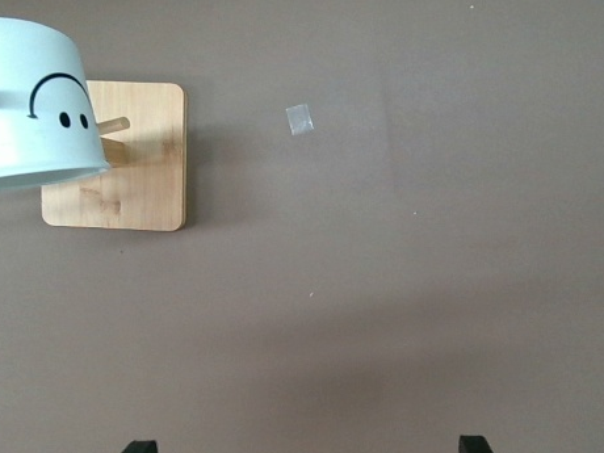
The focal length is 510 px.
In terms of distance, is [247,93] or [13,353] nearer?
[247,93]

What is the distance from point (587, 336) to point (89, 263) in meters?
0.568

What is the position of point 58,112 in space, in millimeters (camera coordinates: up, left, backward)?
(66, 142, -314)

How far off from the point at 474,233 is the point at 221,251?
28.2cm

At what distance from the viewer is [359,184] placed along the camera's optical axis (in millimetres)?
558

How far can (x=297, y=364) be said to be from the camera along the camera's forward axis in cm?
57.5

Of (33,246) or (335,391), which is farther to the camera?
(33,246)

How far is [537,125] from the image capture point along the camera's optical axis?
0.530 metres

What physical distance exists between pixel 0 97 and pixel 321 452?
1.551 feet

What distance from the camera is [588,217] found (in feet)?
1.729

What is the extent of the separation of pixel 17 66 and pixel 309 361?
400 mm

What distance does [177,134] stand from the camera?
0.573m

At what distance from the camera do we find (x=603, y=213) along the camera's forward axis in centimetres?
52.5

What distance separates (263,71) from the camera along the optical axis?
0.566 metres

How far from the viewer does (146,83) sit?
57.6cm

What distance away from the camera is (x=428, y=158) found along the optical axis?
1.794 feet

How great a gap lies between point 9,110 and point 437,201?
1.308 feet

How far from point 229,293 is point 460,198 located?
0.278m

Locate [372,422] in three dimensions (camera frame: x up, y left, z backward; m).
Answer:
(-0.225, -0.081, -0.566)

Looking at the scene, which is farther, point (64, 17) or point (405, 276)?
point (64, 17)

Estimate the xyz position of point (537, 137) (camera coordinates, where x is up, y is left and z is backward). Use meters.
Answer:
(0.096, -0.253, -0.531)
